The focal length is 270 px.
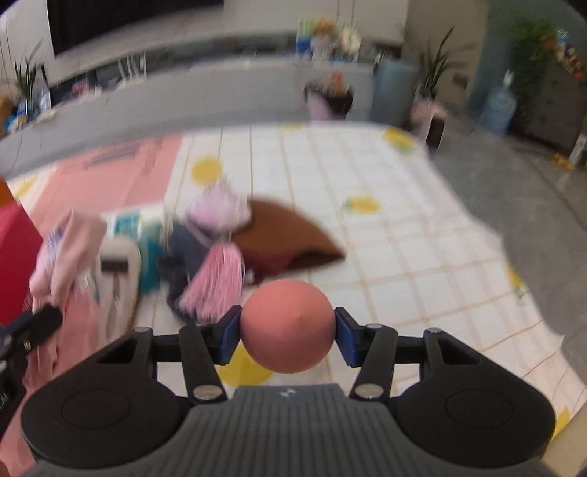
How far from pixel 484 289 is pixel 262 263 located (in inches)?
9.07

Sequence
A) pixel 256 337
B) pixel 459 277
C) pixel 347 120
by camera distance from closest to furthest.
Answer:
pixel 256 337 → pixel 459 277 → pixel 347 120

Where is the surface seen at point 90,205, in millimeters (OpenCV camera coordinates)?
(-276, -60, 308)

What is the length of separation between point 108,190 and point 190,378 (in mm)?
372

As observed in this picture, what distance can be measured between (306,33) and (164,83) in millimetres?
868

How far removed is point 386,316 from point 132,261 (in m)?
0.228

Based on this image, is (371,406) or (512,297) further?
(512,297)

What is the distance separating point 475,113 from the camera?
1.702m

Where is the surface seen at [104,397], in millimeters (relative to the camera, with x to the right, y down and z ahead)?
(-43, 35, 47)

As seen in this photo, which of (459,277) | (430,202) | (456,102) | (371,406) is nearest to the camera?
(371,406)

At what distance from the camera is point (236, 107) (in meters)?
1.401

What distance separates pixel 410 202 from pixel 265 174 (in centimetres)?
18.5

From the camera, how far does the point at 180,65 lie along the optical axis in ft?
4.150

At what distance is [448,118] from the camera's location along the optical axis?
1.582 m

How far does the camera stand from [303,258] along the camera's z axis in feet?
0.847

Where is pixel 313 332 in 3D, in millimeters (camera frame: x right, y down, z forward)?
(10, 33, 105)

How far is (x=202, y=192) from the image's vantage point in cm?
32.0

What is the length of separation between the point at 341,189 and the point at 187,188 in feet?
0.627

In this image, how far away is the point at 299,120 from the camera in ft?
4.374

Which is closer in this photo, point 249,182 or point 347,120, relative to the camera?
point 249,182

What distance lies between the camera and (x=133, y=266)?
0.219m

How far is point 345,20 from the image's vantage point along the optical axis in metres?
1.228

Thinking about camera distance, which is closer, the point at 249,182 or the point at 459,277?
the point at 459,277
